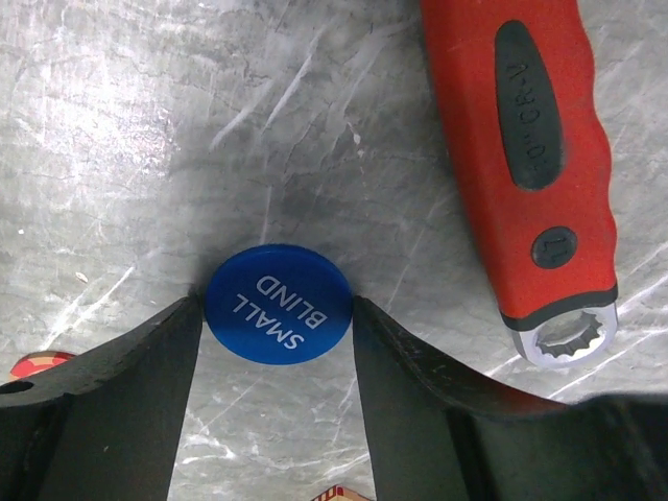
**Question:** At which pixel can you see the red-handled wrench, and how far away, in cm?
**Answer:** x=520, y=157, 11.2 centimetres

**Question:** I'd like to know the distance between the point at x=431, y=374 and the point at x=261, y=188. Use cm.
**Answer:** About 7.0 centimetres

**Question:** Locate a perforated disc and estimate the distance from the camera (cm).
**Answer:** No perforated disc in view

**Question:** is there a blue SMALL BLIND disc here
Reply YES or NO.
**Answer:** YES

